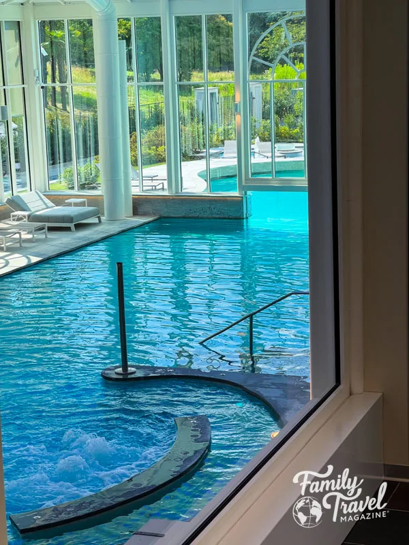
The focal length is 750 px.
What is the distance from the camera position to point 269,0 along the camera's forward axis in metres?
16.8

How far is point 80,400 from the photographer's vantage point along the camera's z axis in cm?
749

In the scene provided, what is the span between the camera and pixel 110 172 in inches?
685

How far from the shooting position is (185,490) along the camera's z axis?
539 cm

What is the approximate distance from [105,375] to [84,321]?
89.1 inches

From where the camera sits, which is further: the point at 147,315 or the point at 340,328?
the point at 147,315

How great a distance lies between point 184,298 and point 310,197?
825cm

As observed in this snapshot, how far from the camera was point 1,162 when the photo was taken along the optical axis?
17484 millimetres

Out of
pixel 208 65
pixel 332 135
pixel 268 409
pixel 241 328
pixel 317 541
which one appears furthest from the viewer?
pixel 208 65

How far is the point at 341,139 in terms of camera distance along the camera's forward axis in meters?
2.89

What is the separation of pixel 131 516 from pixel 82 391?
2566 millimetres

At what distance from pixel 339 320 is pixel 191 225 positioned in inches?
578

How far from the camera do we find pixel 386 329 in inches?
121

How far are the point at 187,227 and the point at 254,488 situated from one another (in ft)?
50.0

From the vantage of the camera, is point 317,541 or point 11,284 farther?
point 11,284

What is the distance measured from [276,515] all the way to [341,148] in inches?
57.1

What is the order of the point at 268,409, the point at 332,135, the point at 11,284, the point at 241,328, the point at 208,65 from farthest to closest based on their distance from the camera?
the point at 208,65, the point at 11,284, the point at 241,328, the point at 268,409, the point at 332,135

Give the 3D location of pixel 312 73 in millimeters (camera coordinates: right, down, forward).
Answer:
(410, -756, 2857)

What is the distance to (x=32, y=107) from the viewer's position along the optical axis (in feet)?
62.7

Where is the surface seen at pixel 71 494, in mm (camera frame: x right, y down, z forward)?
(-1003, 1679, 5703)

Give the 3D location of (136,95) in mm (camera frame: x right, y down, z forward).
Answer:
(-1662, -4351, 18469)

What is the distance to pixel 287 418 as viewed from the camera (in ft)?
19.9

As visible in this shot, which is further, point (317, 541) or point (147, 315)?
point (147, 315)
